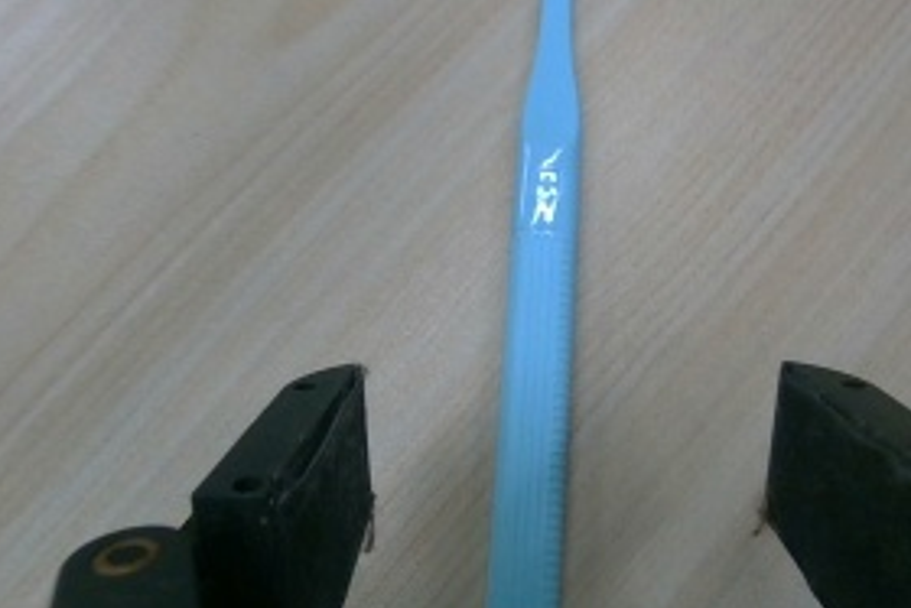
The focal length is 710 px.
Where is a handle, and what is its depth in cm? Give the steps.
Location: (535, 411)
Opposite edges: (504, 342), (569, 346)
Span in the image = √((569 − 504)² + (346 − 342)²) = 65 px
Actual span ≈ 1.2 cm
Depth = focal length × actual span / span in the image = 710 × 1.2 / 65 = 13.1 cm
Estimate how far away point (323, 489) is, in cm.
8.0
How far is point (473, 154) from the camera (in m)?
0.14
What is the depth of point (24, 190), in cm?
14.8
